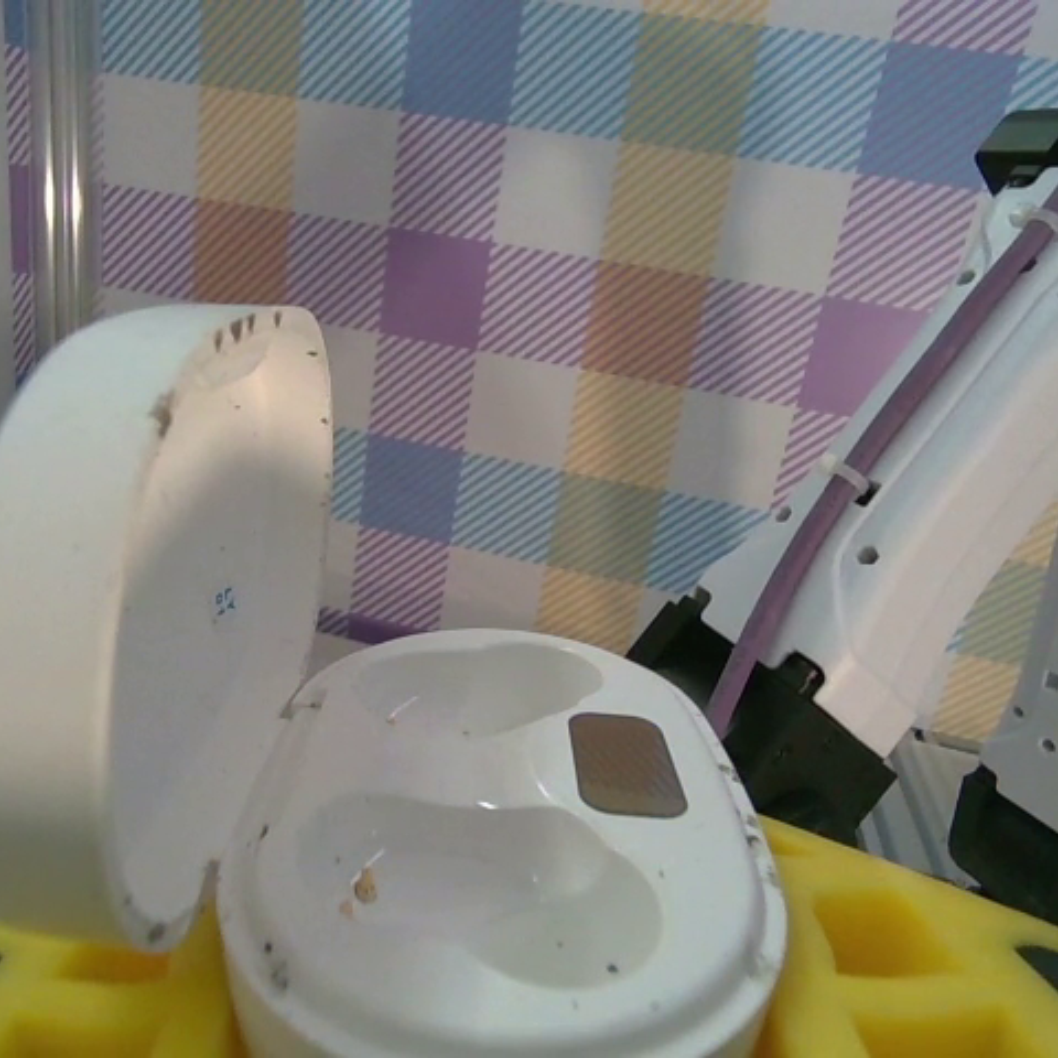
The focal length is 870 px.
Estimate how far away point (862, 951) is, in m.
0.07
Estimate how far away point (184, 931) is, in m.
0.06
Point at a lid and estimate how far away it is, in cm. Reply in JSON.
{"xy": [98, 688], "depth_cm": 5.1}
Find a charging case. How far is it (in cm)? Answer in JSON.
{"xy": [466, 843], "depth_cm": 6.6}
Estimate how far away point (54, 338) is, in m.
0.77
